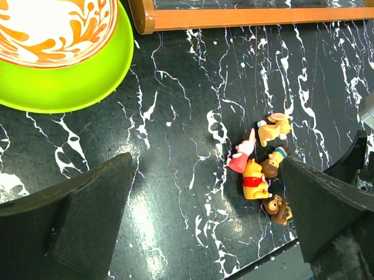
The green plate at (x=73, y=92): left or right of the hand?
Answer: Left.
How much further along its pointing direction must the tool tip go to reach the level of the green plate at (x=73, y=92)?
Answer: 9.8 cm.
